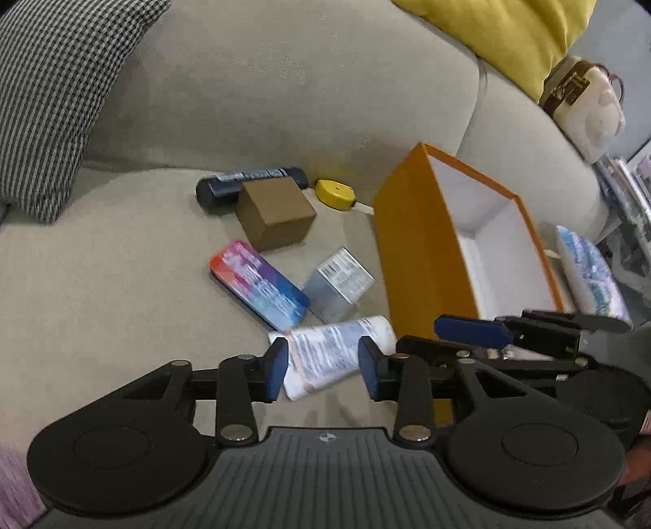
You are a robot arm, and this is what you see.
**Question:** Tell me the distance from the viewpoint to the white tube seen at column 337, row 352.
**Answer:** That's 254 millimeters.

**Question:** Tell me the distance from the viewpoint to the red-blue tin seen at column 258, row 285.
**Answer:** That's 255 millimeters.

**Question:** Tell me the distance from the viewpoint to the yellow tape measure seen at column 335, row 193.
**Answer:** That's 372 millimeters.

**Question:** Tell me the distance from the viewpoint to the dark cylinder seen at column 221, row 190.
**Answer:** That's 280 millimeters.

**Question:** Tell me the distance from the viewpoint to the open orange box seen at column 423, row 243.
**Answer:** That's 288 millimeters.

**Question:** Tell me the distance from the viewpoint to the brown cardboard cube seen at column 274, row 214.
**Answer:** That's 270 millimeters.

